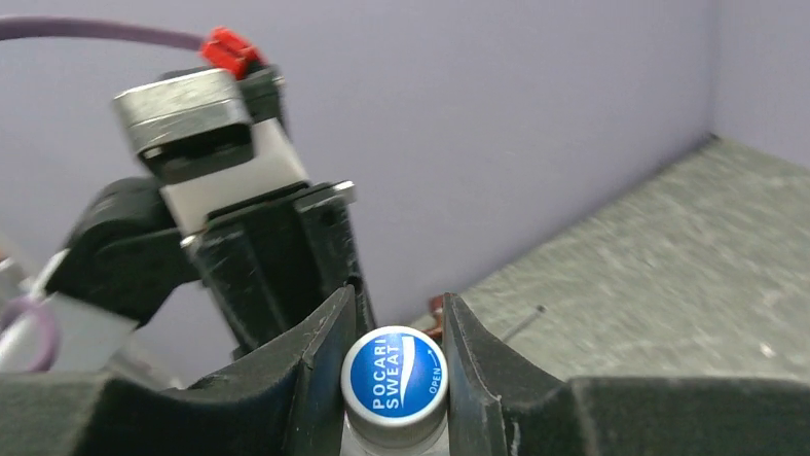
Could you estimate how far the bottle cap is from the camera? In mm, please. Reply in plain English.

Estimated at 120 mm.

